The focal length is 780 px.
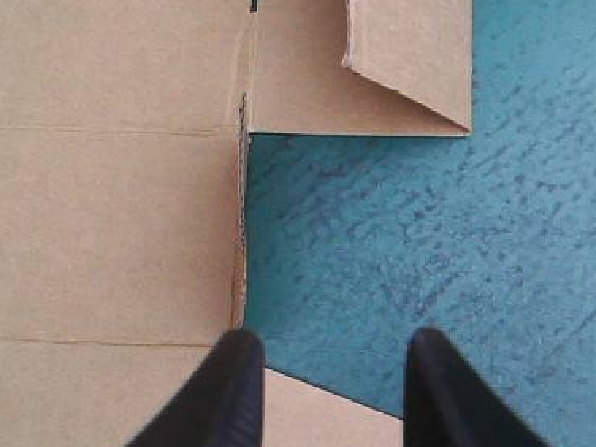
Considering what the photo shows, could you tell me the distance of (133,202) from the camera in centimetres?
36.2

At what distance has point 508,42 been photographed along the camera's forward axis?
356 millimetres

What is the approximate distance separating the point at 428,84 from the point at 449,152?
0.048 meters

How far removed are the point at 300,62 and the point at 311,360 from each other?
137mm

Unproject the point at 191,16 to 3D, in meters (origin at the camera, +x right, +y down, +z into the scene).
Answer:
(-0.051, -0.100, 0.374)

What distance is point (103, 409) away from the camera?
1.139 feet

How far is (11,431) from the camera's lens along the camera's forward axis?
1.144ft

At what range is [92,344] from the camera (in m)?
0.352

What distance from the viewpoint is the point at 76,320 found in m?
0.354

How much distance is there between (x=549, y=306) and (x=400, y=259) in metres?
0.067

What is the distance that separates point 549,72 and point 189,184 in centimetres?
17.3

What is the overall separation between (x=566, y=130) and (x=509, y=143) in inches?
1.03

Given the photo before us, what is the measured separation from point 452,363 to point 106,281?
0.272 metres

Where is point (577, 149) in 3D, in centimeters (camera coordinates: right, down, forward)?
(12.5, -3.3, 34.7)

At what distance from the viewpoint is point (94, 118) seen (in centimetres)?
37.0

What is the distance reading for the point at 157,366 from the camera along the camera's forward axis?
348 millimetres

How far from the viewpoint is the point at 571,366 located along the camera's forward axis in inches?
13.14

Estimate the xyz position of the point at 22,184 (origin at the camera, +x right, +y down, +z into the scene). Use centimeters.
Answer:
(-12.7, -1.8, 36.7)
